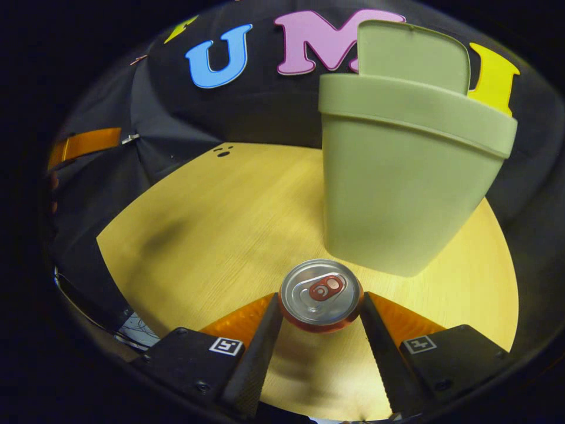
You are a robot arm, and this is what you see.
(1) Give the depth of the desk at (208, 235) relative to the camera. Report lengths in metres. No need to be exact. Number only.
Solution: 0.36
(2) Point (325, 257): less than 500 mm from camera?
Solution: yes
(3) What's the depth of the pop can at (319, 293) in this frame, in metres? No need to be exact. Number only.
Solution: 0.12
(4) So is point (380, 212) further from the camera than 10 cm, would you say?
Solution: yes
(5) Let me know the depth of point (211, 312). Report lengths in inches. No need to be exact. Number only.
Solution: 9
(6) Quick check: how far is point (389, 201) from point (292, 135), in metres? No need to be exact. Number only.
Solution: 0.55
